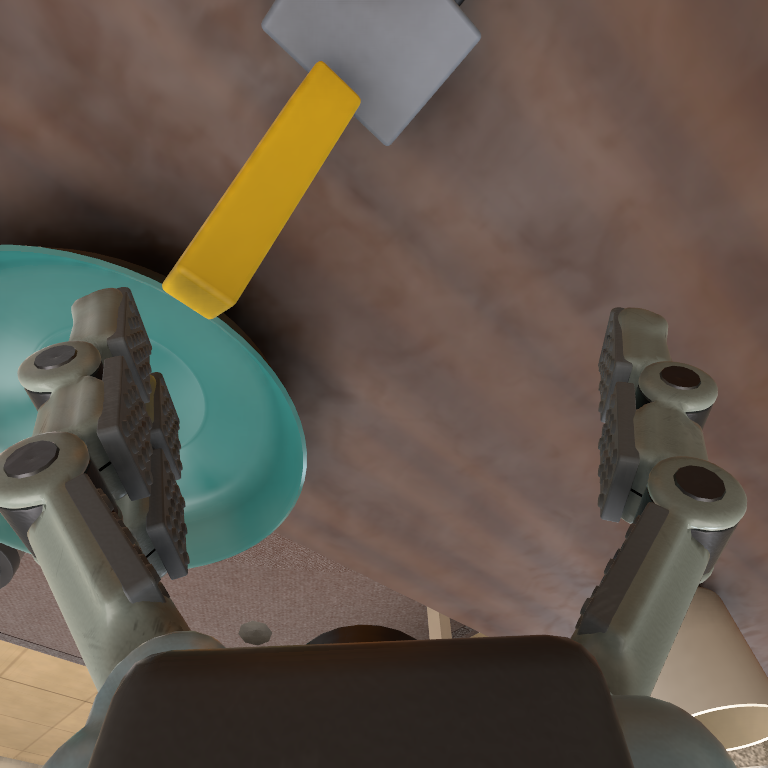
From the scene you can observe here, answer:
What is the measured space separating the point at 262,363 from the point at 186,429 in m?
0.111

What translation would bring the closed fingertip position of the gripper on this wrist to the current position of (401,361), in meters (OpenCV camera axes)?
(0.011, -0.003, 0.164)

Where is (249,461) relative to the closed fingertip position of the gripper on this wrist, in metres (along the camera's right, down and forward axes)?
(-0.081, 0.057, 0.187)

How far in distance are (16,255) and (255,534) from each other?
19.2cm

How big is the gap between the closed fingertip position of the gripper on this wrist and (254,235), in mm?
49

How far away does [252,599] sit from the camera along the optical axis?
84.21 inches

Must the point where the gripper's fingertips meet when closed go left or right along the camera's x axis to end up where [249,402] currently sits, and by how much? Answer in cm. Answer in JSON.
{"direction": "left", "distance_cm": 7.5}

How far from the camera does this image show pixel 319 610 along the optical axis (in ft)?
7.208

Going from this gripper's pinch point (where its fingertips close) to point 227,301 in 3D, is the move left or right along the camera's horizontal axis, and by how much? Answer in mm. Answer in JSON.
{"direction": "left", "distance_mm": 42}

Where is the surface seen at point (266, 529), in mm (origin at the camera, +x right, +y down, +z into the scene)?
(-70, 86, 322)

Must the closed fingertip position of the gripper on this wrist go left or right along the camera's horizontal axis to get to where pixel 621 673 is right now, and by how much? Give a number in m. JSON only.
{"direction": "right", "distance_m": 0.033}

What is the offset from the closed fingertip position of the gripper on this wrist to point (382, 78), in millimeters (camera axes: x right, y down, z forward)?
(1, -101, 50)

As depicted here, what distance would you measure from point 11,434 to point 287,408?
18.1cm

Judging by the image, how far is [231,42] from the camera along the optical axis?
0.701 ft

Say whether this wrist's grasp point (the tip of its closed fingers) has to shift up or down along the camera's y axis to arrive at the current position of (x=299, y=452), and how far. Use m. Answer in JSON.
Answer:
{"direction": "down", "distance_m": 0.045}

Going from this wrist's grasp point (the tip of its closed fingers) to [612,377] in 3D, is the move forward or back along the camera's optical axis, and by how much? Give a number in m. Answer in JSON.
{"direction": "back", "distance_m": 0.023}

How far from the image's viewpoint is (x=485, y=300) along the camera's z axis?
0.286m

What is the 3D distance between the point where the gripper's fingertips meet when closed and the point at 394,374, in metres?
0.170

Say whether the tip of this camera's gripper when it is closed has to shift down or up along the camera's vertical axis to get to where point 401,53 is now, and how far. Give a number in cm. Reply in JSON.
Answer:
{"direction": "up", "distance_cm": 10.7}

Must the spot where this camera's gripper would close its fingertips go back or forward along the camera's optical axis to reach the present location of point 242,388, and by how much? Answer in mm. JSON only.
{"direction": "forward", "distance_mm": 156}
